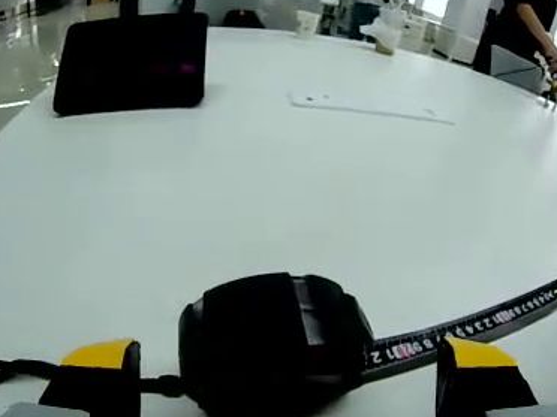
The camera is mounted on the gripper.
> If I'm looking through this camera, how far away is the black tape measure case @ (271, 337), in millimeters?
108 millimeters
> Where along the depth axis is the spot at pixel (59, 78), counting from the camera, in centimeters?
35.7 centimeters
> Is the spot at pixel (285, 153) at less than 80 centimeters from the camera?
Yes
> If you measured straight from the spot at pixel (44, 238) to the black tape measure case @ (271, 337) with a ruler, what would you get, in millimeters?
233 millimeters
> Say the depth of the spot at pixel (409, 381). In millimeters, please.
171 millimeters
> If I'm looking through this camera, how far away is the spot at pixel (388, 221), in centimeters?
28.6 centimeters
